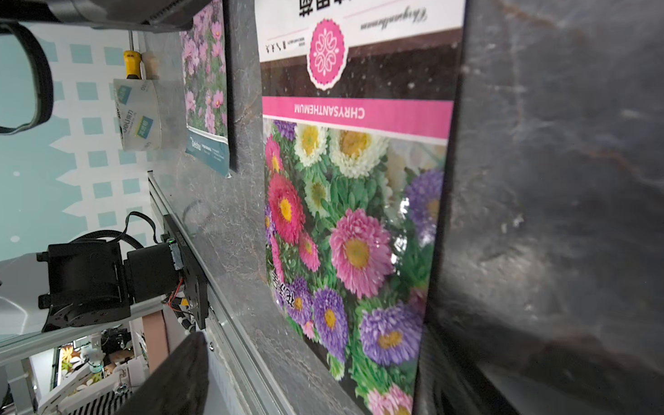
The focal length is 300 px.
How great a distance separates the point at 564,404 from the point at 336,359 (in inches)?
3.66

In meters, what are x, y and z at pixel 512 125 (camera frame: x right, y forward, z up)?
(0.041, 0.071, 0.018)

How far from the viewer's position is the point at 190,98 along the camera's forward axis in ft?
0.824

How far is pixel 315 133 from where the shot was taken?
0.129m

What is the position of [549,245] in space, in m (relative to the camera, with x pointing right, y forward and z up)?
(0.048, 0.071, -0.008)

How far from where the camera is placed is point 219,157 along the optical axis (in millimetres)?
223

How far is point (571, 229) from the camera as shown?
0.067m

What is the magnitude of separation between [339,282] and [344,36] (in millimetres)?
92

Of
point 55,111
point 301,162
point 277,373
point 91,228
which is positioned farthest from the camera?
point 91,228

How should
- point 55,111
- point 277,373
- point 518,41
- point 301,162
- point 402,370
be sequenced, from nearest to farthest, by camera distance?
point 518,41
point 402,370
point 301,162
point 277,373
point 55,111

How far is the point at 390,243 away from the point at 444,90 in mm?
49

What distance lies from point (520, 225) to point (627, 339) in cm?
2.6

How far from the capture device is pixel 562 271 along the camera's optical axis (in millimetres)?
70

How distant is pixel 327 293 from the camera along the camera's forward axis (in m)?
0.145

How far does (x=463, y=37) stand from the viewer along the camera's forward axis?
0.075 m

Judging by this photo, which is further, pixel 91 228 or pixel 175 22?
pixel 91 228

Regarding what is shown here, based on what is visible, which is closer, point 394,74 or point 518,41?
point 518,41

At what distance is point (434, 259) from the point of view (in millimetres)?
95

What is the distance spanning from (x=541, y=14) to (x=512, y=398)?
0.282ft

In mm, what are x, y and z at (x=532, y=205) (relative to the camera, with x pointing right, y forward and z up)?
(45, 72, 1)

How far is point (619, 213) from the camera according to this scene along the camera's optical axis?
61mm

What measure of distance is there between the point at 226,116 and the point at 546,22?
183mm
